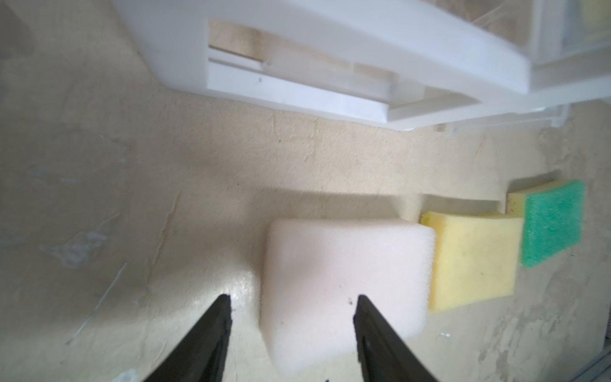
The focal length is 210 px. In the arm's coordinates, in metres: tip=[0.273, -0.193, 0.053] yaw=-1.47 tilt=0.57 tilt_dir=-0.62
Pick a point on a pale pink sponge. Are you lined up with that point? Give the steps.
Pale pink sponge: at (344, 284)
Where the gripper would land: (287, 294)
Offset right in the picture ~ 0.031 m
Offset up in the picture ~ 0.000 m
Picture right, in the arm's axes = (cos(yaw), sin(yaw)) = (cos(-1.47), sin(-1.47)) = (0.101, -0.995)
Picture up, in the arm's axes = (-sin(yaw), cos(yaw)) = (0.995, 0.101)
Move = offset right * picture right + offset up * picture up = 0.031 * (0.101, -0.995) + 0.000 * (0.995, 0.101) = (0.003, -0.031) m
Goal = tip + move = (0.273, -0.193) + (0.003, -0.031) = (0.276, -0.224) m
Distance to move = sqrt(0.003**2 + (-0.031)**2) = 0.031 m
Lined up (within 0.02 m)? 0.031 >= 0.02, so no
